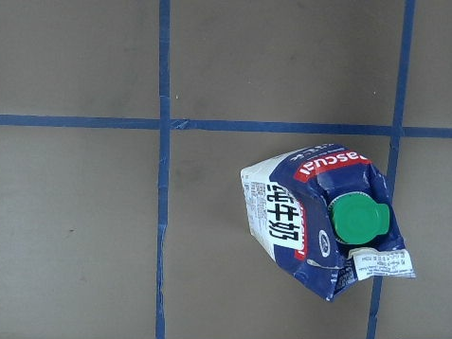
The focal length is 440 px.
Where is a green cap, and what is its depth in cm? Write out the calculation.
Position in the image: (361, 218)
Edge pixels: (333, 221), (389, 213)
Size in pixels = sqrt((389 - 333)^2 + (221 - 213)^2) = 57 px
True size: about 3.4 cm
Depth = focal length * true size / size in pixels = 440 * 3.4 / 57 = 26.2 cm
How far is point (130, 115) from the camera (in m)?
0.42
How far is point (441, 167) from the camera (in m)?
0.45
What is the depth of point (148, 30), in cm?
40.9
